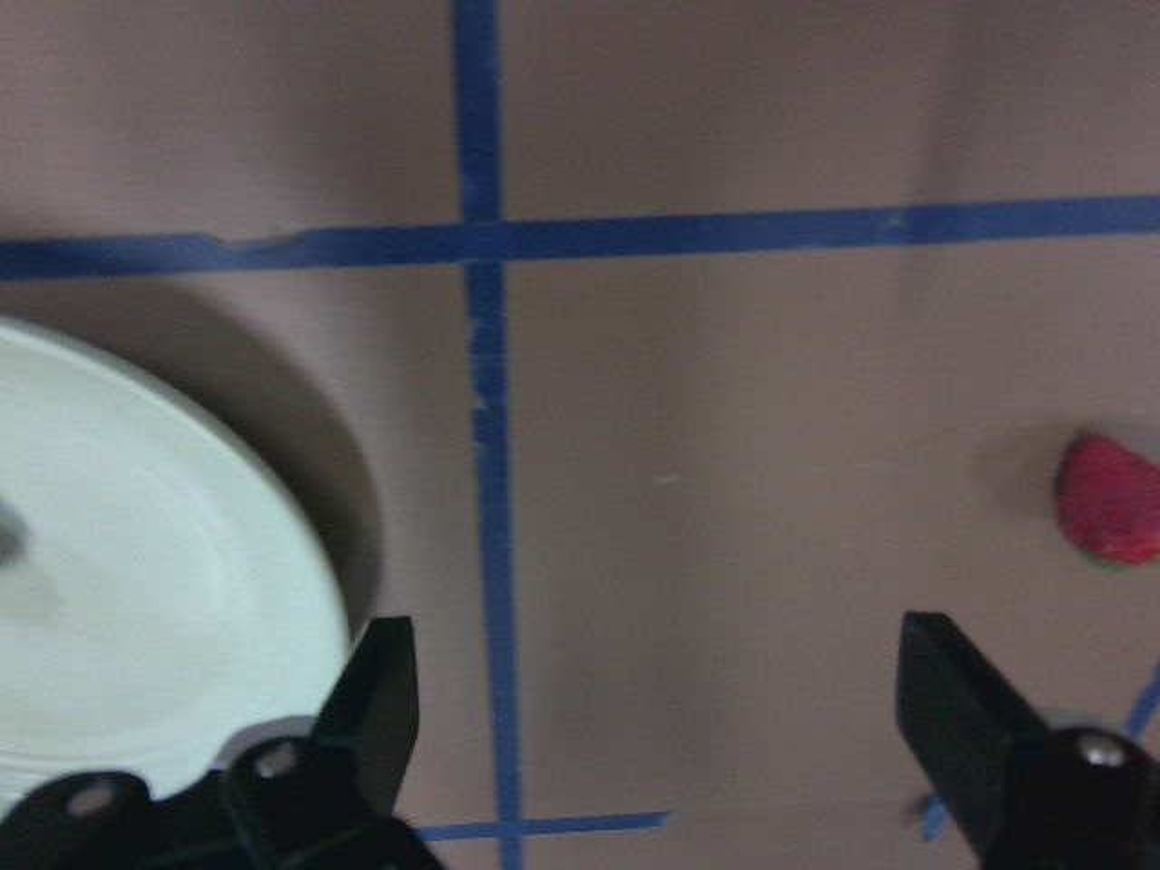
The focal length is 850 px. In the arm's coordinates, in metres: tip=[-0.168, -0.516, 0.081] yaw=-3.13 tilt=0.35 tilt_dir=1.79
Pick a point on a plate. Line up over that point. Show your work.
Plate: pixel (171, 606)
Where the gripper would land: (618, 417)
Gap right in the image ≈ -0.132 m
Gap up in the image ≈ -0.052 m
Image right, in the arm's axes = (cos(yaw), sin(yaw)) = (cos(-3.13), sin(-3.13)) = (-1.000, -0.012)
Image up, in the arm's axes = (-sin(yaw), cos(yaw)) = (0.012, -1.000)
Move = gap right × image right + gap up × image up = -0.132 × (-1.000, -0.012) + (-0.052) × (0.012, -1.000) = (0.131, 0.054) m
New position = tip + move = (-0.168, -0.516) + (0.131, 0.054) = (-0.037, -0.462) m
Length of the move = √(0.131² + 0.054²) = 0.142 m
Lined up before moving (within 0.02 m)? 0.142 ≥ 0.02, so no
